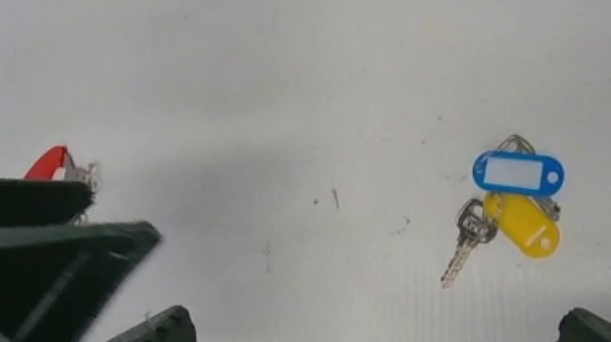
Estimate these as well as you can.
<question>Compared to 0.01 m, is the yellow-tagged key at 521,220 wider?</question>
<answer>Yes.</answer>
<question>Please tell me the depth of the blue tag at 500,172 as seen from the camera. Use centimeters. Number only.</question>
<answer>33.6</answer>
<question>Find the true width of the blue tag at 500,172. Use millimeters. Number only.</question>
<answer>21</answer>
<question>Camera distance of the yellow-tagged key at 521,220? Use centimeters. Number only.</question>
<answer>33.2</answer>
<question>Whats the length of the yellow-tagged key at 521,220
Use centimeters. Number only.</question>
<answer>4.4</answer>
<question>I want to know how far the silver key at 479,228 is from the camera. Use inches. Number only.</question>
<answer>13.7</answer>
